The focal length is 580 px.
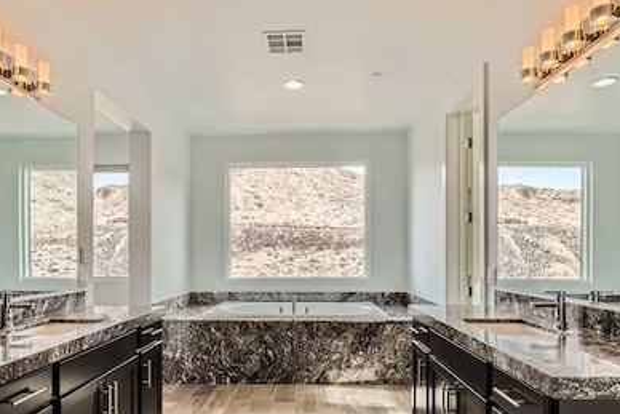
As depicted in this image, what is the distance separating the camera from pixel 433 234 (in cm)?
503

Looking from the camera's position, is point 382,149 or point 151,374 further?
point 382,149

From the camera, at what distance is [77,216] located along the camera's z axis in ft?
11.1

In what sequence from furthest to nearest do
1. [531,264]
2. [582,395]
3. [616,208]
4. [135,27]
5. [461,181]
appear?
[461,181] > [135,27] > [531,264] > [616,208] > [582,395]

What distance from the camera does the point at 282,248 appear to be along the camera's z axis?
6450 mm

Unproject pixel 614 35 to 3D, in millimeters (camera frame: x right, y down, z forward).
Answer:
(1142, -636, 2288)

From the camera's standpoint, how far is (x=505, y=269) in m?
3.31

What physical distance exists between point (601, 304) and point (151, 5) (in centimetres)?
268

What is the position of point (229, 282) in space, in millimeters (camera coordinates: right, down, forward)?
(-901, 841, 6390)

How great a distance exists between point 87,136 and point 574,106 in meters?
2.70

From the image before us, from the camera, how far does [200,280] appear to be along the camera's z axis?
640cm

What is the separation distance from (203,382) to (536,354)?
370cm

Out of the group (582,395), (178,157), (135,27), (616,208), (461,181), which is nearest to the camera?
(582,395)

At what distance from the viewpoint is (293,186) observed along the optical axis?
652cm

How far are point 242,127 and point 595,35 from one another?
13.7ft

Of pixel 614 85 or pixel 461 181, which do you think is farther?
pixel 461 181

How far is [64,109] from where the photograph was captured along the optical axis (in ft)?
10.7

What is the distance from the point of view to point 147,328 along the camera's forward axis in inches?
123

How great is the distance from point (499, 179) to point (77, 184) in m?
2.45

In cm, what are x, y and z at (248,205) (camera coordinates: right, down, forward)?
(-69, -1, 649)

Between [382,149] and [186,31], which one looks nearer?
[186,31]

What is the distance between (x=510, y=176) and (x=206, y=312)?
10.5ft

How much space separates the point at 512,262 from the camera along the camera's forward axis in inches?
127
